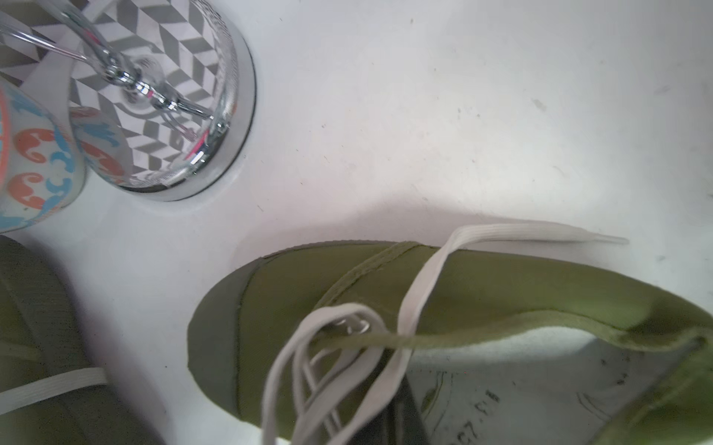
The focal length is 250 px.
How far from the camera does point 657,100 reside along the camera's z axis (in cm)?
14.5

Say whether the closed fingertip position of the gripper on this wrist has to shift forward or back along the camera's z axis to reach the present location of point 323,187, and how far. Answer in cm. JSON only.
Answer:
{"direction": "forward", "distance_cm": 8.2}

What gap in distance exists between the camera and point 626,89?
148 mm

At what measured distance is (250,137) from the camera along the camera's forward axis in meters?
0.191

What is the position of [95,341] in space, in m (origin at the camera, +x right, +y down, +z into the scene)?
(-0.228, 0.083, 0.205)

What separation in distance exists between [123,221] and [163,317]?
0.276 feet

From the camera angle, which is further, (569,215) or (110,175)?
(110,175)

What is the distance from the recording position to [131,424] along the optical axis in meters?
0.180

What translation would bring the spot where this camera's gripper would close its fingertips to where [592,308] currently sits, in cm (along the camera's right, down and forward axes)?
(8.9, -2.2, 0.5)

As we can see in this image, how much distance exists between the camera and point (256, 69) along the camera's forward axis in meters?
0.193

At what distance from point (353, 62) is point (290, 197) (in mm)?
102

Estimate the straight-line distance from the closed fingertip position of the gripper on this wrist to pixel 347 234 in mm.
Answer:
93

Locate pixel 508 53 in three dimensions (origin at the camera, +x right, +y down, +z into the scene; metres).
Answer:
(0.088, -0.109, 0.161)

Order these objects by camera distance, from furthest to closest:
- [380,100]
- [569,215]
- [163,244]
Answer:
1. [163,244]
2. [380,100]
3. [569,215]

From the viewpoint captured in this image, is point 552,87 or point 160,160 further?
point 160,160

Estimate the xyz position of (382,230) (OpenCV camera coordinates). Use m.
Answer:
(0.008, -0.002, 0.168)

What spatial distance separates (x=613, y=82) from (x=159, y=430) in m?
0.383

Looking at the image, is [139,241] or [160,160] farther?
[139,241]

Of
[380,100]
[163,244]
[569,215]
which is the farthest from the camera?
[163,244]

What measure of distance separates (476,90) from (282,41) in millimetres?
148

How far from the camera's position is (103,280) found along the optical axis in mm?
208

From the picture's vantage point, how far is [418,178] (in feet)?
0.544

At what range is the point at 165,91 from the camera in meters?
0.178

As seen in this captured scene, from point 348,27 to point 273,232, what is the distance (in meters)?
0.151

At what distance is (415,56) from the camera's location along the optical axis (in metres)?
0.171

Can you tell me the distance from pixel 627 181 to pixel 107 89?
0.353m

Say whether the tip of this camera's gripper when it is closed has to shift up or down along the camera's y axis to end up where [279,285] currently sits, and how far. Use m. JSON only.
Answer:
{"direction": "up", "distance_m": 0.024}
